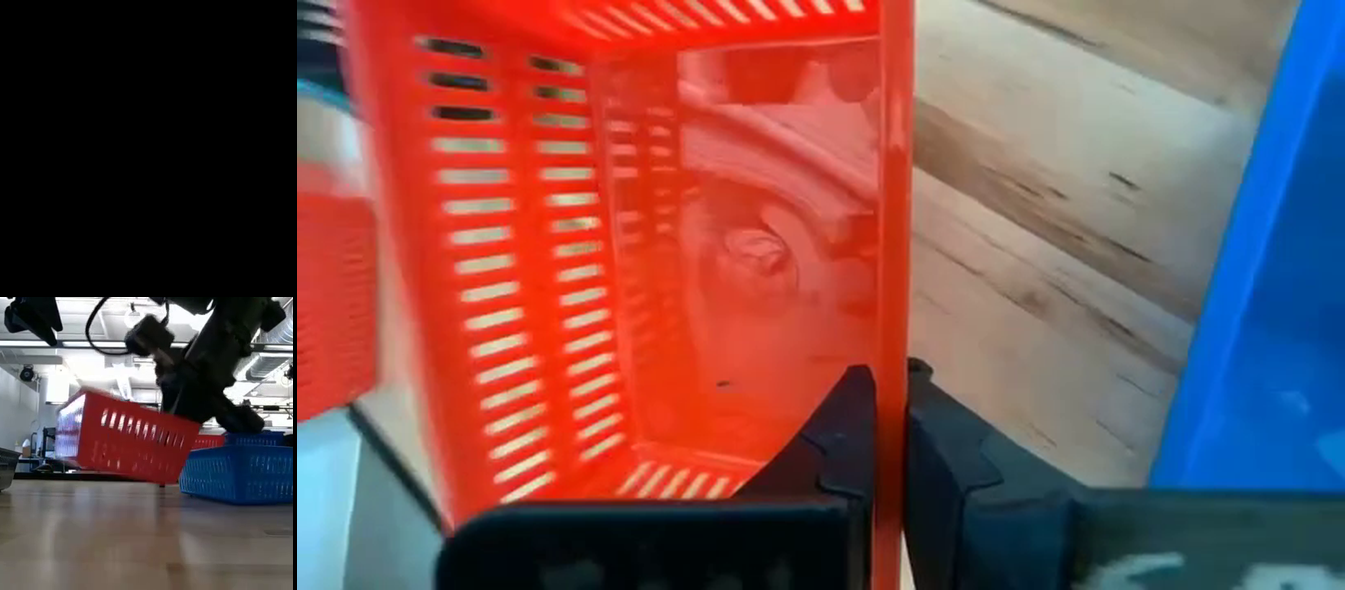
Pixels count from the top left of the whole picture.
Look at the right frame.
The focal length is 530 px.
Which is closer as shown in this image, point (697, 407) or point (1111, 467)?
point (1111, 467)

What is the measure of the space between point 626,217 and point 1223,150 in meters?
0.170

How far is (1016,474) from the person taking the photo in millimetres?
63

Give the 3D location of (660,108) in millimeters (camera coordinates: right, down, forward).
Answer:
(-55, -61, 170)

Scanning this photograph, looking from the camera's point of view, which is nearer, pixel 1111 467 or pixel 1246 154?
pixel 1246 154

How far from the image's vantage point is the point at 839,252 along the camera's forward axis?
16.2 centimetres

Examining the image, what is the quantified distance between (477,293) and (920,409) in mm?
127

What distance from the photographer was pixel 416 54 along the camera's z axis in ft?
0.414

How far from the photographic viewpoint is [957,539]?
0.063 metres

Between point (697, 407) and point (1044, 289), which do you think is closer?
point (1044, 289)

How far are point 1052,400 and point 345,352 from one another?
15.53 inches

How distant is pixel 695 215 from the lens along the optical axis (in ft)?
0.574

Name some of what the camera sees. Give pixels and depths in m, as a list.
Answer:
- blue basket [1281,246]: 0.115 m

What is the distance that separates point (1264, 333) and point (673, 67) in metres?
0.175

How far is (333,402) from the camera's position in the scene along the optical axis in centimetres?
32.2

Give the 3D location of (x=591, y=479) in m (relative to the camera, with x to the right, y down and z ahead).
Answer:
(-0.081, 0.061, 0.178)

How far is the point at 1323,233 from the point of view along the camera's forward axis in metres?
0.112

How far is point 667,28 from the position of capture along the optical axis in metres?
0.157
